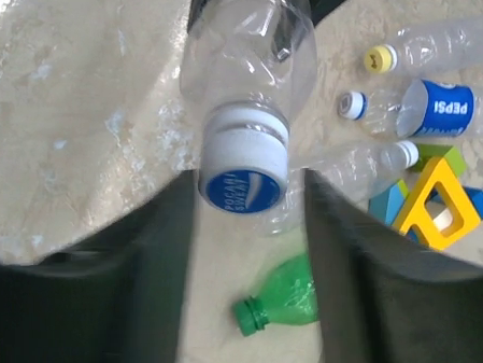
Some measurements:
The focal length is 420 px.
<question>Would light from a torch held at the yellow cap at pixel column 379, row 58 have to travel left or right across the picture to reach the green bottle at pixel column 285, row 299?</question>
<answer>left</answer>
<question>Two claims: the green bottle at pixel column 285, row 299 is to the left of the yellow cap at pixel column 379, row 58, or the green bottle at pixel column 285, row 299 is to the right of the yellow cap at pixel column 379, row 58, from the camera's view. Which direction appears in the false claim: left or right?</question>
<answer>right</answer>
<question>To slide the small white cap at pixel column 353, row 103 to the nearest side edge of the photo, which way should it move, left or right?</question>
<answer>right</answer>
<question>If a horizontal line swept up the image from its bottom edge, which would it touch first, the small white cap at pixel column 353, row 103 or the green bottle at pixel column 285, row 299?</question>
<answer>the green bottle</answer>
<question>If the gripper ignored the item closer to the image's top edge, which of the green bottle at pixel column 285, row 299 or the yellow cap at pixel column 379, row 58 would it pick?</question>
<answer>the green bottle</answer>
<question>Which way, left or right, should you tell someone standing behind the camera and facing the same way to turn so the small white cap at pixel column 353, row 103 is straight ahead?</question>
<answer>right</answer>
